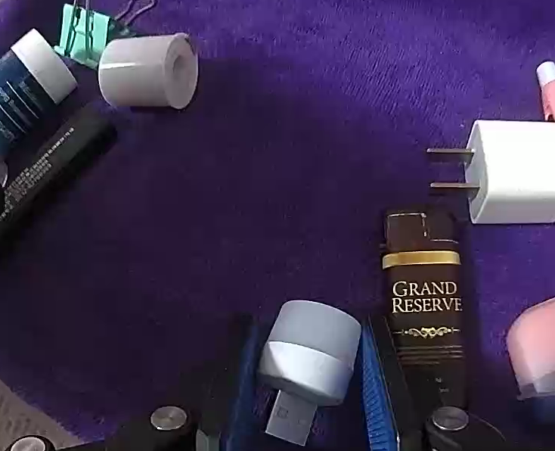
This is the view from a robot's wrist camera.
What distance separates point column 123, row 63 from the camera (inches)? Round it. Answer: 6 inches.
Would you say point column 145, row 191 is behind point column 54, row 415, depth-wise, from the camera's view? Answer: Yes.
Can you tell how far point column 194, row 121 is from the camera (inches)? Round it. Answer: 7 inches.
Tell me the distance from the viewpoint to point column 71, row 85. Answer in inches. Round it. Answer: 7 inches.
